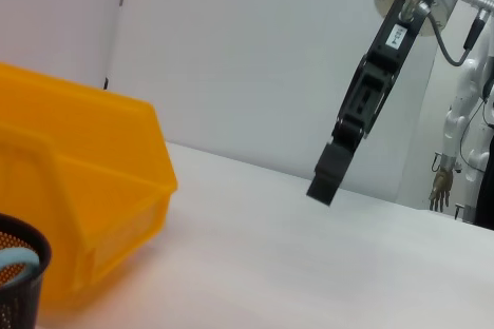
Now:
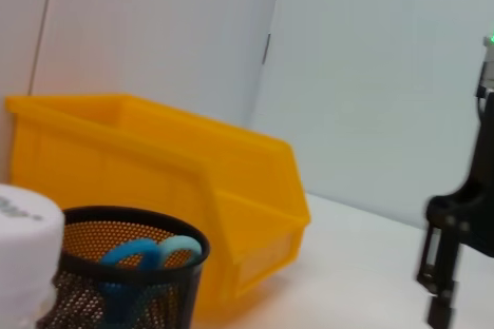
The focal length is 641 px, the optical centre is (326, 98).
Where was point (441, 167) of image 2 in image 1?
[316, 113]
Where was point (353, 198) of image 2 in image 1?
[226, 148]
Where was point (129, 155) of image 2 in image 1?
out of view
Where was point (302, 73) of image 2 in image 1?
[167, 16]
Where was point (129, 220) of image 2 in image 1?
out of view
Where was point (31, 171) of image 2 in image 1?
out of view
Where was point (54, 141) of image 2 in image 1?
out of view
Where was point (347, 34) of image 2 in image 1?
out of view
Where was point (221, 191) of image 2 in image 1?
[74, 159]
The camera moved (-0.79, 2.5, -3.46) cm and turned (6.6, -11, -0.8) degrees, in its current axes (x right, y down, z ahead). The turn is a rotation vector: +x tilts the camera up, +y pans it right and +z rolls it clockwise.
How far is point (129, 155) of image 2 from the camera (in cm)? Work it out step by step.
In image 1: out of view, so can't triangulate
Depth ≈ 46.5 cm
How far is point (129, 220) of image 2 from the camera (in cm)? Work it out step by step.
In image 1: out of view, so can't triangulate
Depth ≈ 36.2 cm
